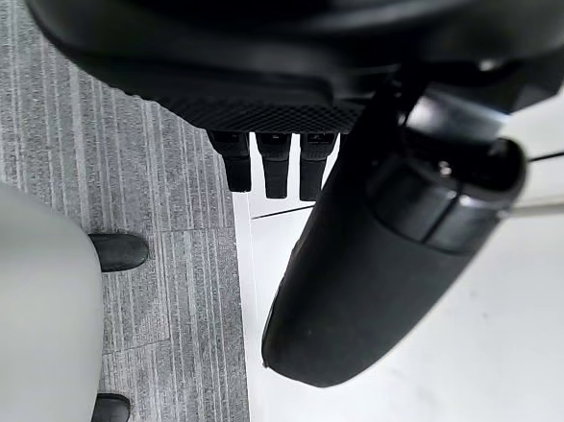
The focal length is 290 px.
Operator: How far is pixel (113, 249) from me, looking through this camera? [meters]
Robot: 0.526 meters.
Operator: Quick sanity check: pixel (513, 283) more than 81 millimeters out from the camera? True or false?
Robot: True.
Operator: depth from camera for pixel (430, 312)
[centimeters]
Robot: 22.2 centimeters.
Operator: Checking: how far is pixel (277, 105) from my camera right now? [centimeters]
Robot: 6.7 centimeters.
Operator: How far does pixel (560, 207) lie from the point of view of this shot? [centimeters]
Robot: 14.7 centimeters.
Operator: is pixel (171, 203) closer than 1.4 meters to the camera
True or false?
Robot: True.
